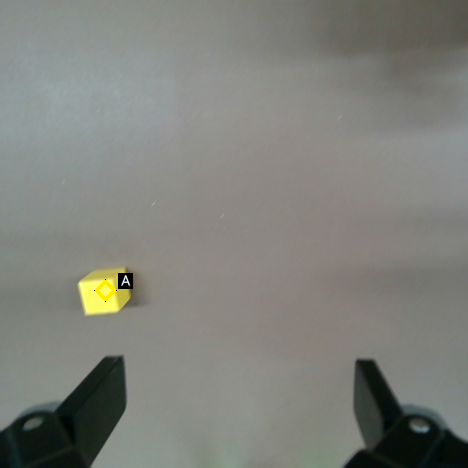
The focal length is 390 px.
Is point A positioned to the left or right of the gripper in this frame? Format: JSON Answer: {"value": "left"}
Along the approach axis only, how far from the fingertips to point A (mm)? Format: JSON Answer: {"value_mm": 365}
